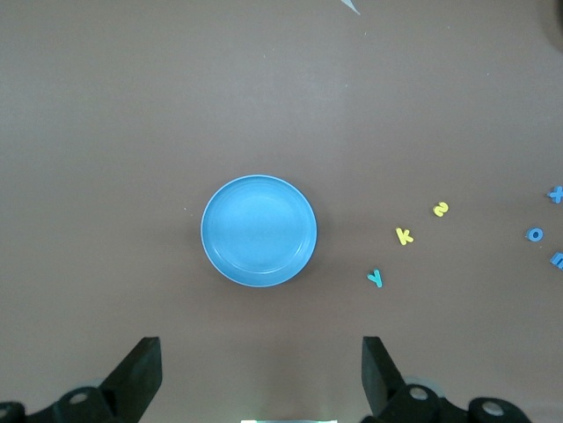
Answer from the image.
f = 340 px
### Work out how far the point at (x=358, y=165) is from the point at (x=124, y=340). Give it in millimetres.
~547 millimetres

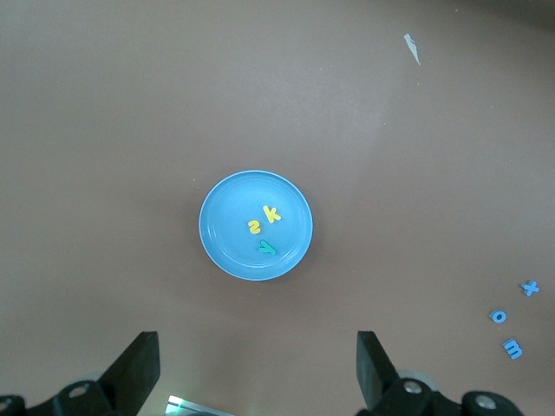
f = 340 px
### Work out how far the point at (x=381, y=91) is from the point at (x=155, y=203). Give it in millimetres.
~440 millimetres

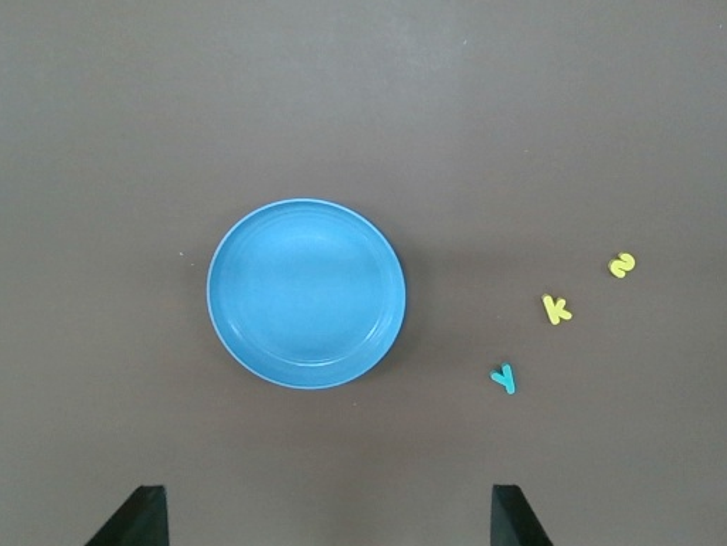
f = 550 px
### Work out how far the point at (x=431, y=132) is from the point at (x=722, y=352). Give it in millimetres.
~393 millimetres

